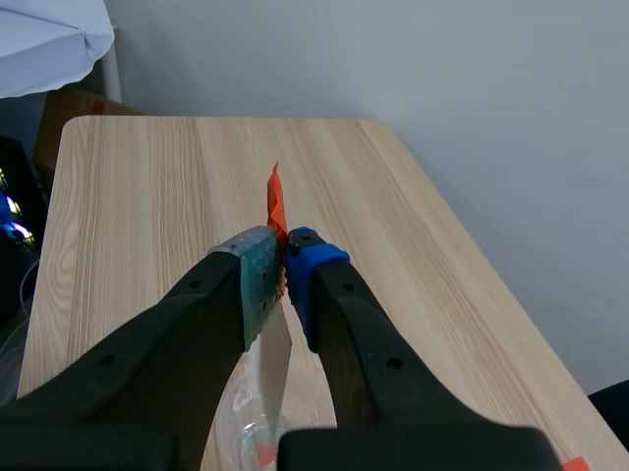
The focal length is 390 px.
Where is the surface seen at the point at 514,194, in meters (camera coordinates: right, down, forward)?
(0.421, -0.084, 0.830)

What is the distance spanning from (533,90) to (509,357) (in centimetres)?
49.2

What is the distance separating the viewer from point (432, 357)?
18.12 inches

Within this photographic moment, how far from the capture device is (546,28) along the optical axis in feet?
2.079

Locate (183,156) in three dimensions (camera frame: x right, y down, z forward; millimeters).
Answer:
(-218, -123, 610)

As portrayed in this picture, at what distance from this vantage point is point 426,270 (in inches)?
21.83

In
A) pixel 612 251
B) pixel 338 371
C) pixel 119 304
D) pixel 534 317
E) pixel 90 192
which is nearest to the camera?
pixel 338 371

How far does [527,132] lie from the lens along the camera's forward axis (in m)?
0.742

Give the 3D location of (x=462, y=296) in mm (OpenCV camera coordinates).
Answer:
(198, 88, 535)

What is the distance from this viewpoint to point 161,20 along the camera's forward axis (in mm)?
813

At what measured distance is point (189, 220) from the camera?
0.525 metres

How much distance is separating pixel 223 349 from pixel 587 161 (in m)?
0.858

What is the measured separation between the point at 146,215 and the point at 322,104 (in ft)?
1.542

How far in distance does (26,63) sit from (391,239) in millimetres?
639

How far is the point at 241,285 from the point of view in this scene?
0.333 feet

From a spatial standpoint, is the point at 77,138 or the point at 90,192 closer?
the point at 90,192

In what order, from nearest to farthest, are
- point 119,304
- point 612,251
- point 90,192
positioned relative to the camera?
point 119,304 < point 90,192 < point 612,251

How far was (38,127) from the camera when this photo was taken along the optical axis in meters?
0.978

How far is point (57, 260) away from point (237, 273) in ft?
1.460

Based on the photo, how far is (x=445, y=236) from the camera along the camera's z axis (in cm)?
61.2

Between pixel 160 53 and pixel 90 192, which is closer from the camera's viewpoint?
pixel 90 192

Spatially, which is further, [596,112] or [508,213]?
[508,213]

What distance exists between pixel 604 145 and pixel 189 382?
86.8cm
